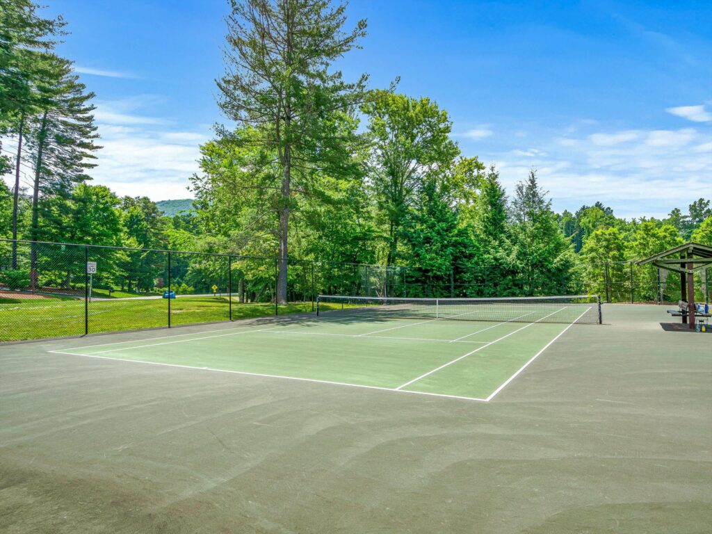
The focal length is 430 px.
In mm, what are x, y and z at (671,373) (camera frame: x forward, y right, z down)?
(7520, 5473, 1840)

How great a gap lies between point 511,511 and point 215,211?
105 feet

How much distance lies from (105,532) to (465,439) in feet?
10.4

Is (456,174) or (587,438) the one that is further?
(456,174)

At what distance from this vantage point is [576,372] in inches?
304

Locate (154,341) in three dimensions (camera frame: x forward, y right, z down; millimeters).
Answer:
(12430, -5775, 2145)

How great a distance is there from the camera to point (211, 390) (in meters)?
6.47

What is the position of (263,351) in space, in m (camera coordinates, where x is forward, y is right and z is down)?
(10.37, -2.22, 2.02)

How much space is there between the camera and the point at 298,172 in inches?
1043

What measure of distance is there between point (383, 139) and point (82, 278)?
25.2 metres

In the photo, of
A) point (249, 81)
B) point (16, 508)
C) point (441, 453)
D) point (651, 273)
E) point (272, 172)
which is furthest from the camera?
point (651, 273)

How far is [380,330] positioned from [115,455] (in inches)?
456

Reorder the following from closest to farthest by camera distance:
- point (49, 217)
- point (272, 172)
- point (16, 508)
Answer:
point (16, 508) < point (272, 172) < point (49, 217)

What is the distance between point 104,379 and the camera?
7336mm

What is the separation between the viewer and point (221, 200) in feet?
89.5

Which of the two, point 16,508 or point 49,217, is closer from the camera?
point 16,508

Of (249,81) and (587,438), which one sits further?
(249,81)

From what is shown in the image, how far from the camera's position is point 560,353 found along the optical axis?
981 cm

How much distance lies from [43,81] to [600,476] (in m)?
40.2

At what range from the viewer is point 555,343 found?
11.6 meters

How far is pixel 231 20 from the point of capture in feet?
76.0

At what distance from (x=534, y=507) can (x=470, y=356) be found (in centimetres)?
663

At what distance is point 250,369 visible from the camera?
8102 millimetres
